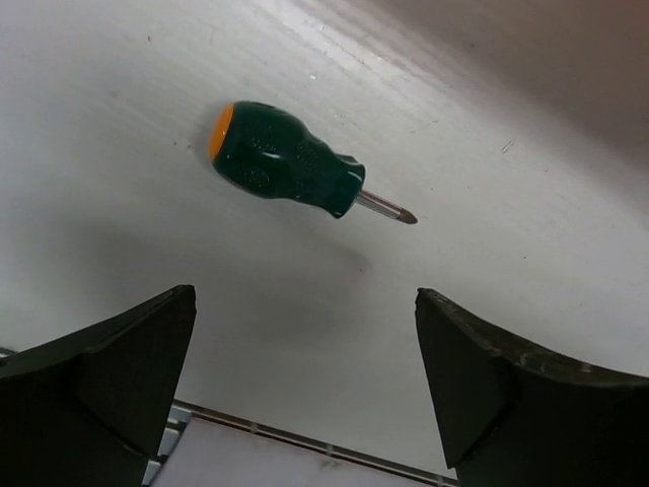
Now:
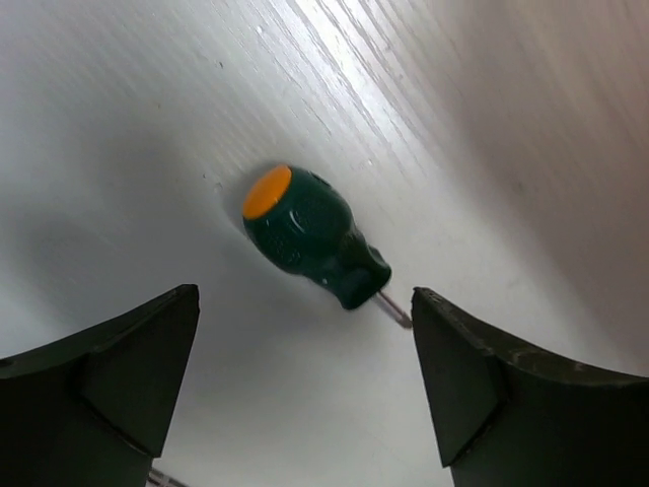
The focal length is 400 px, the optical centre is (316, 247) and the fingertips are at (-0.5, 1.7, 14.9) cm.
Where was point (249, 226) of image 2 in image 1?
[217, 167]
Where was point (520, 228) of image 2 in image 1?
[491, 86]
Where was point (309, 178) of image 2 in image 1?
[250, 106]
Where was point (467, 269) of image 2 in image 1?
[452, 146]
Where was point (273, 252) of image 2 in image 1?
[246, 182]
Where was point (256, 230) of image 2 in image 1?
[221, 167]
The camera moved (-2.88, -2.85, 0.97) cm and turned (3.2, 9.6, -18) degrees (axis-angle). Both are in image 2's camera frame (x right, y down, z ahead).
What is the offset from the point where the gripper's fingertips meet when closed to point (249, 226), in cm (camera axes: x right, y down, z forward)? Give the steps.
In image 1: (217, 167)
Lens distortion: small
Without the rotation = (217, 167) rotated by (-3.2, -9.6, 18) degrees = (173, 148)
Parallax in y = 148 - 226 = -78 px
Pixels from centre = 148 - 247 = -99 px
Depth = (focal length * move down - pixels from centre * move ahead) / parallax = (400 * (-2.85) - (-99) * 0.97) / (-78) = (-1140 - (-96.03)) / (-78) = -1043.97 / (-78) = 13.4 cm
Right of the camera = (x - centre x) * depth / focal length = (249 - 316) * 13.4 / 400 = -2.2 cm
Down from the camera = (y - centre y) * depth / focal length = (226 - 247) * 13.4 / 400 = -0.7 cm
From the fingertips = (right, down, depth) - fingertips = (-2.2, -0.7, 13.4) - (-0.5, 1.7, 14.9) = (-1.7, -2.4, -1.5) cm
Between the fingers? no
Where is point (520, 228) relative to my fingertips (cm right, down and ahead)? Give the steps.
In image 1: (491, 86)
Lens distortion: small
Without the rotation = (491, 86) rotated by (-3.2, -9.6, 18) degrees = (448, 167)
Parallax in x = 448 - 520 = -72 px
Pixels from centre = 448 - 316 = 132 px
Depth = (focal length * move right - pixels from centre * move ahead) / parallax = (400 * (-2.88) - 132 * 0.97) / (-72) = (-1152 - 128.04) / (-72) = -1280.04 / (-72) = 17.8 cm
Right of the camera = (x - centre x) * depth / focal length = (520 - 316) * 17.8 / 400 = 9.1 cm
Down from the camera = (y - centre y) * depth / focal length = (228 - 247) * 17.8 / 400 = -0.8 cm
From the fingertips = (right, down, depth) - fingertips = (9.1, -0.8, 17.8) - (-0.5, 1.7, 14.9) = (9.6, -2.5, 2.9) cm
Between the fingers? no
